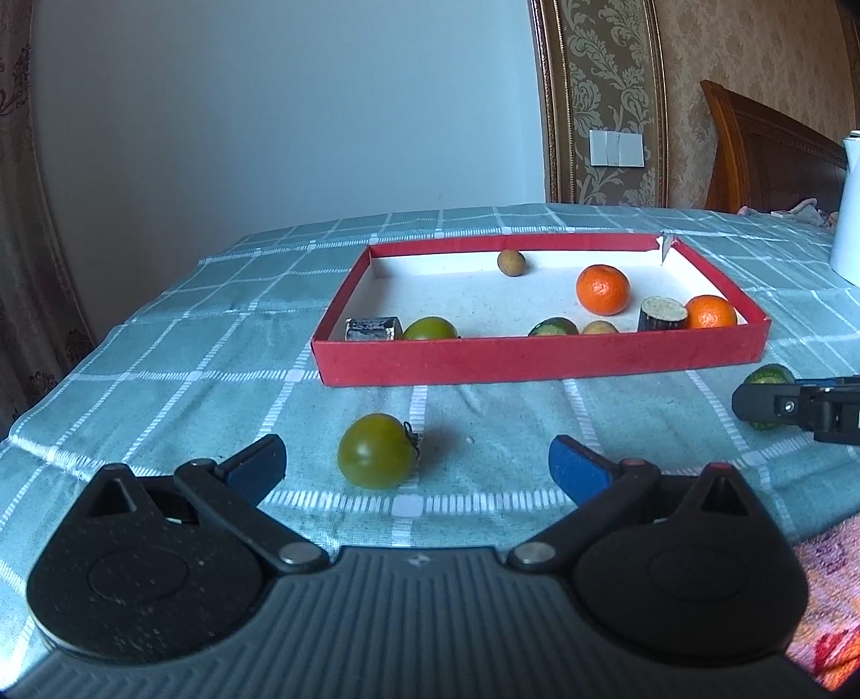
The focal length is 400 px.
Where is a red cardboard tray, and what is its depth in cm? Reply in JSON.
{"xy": [538, 361], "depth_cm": 22.1}
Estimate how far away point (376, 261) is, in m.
0.39
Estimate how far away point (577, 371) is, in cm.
22.3
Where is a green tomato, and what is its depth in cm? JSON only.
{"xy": [377, 450], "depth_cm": 16.1}
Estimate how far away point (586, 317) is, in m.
0.29
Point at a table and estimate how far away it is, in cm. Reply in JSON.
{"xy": [162, 377], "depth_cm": 27.7}
